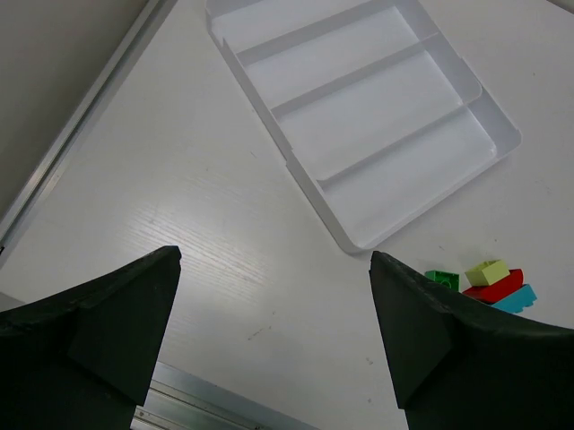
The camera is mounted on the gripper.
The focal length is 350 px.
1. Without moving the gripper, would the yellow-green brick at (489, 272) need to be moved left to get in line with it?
yep
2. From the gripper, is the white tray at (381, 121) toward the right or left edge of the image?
right
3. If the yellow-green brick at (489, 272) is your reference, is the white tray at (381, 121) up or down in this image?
up
